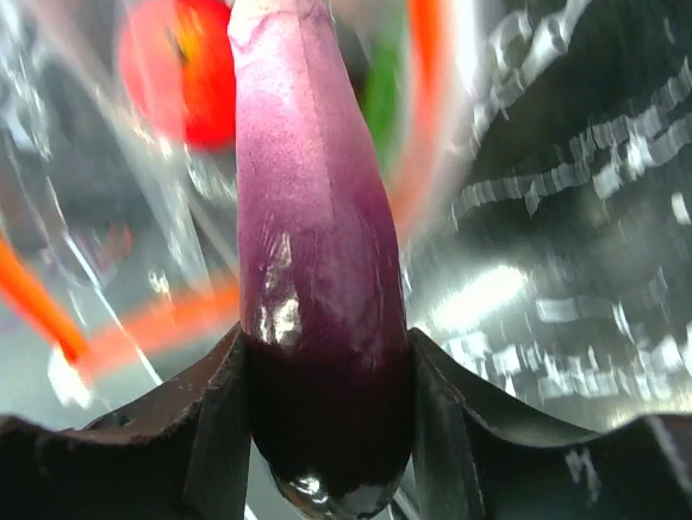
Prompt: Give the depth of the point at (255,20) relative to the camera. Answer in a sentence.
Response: The camera is separated from the point at (255,20) by 120 millimeters.

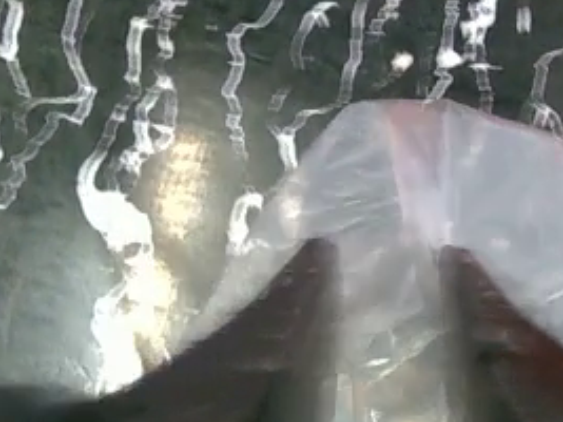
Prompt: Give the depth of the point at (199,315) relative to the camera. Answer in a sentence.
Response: The camera is separated from the point at (199,315) by 310 millimeters.

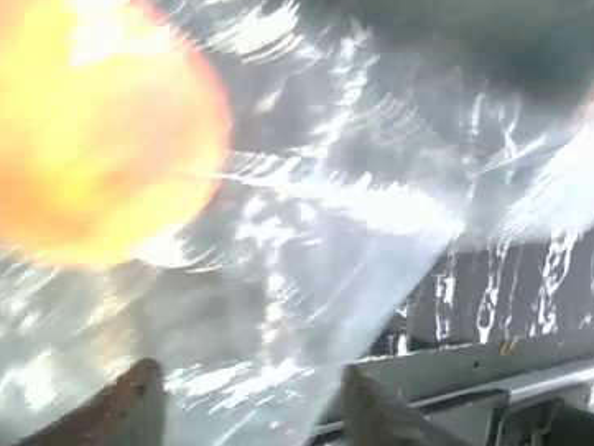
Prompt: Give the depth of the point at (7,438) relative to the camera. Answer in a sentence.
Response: The camera is separated from the point at (7,438) by 206 millimeters.

